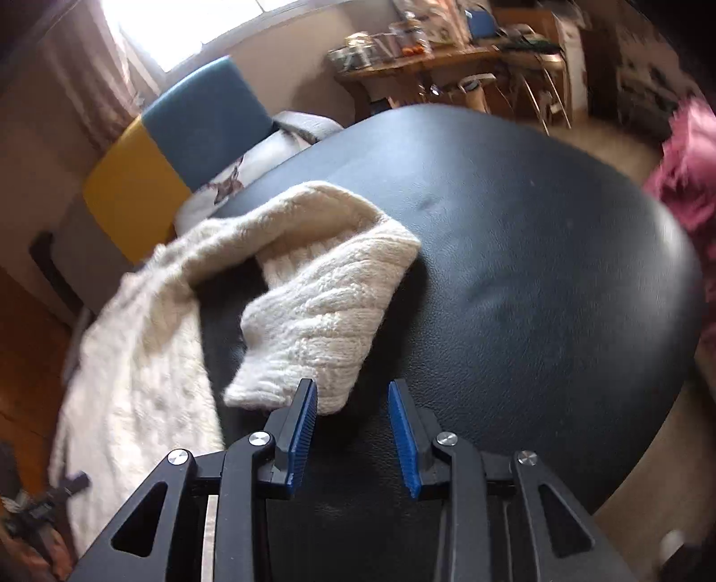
From where the camera stands, is the spot at pixel (205, 350) or the spot at pixel (351, 499) closer?
A) the spot at pixel (205, 350)
B) the spot at pixel (351, 499)
-> B
Which one is closer to the lens, the spot at pixel (273, 107) or the spot at pixel (154, 220), in this image?
A) the spot at pixel (273, 107)
B) the spot at pixel (154, 220)
-> B
The spot at pixel (325, 411) is how far from the camera?
A) 5.1 inches
B) 8.1 inches
C) 12.9 inches
D) 20.7 inches
-> A
which one is more distant the spot at pixel (293, 109) or the spot at pixel (505, 136)
A) the spot at pixel (505, 136)
B) the spot at pixel (293, 109)
-> B
How distant is the spot at pixel (293, 109) from the spot at pixel (351, 499)?
A) 93.3 inches
B) 51.8 inches
-> B
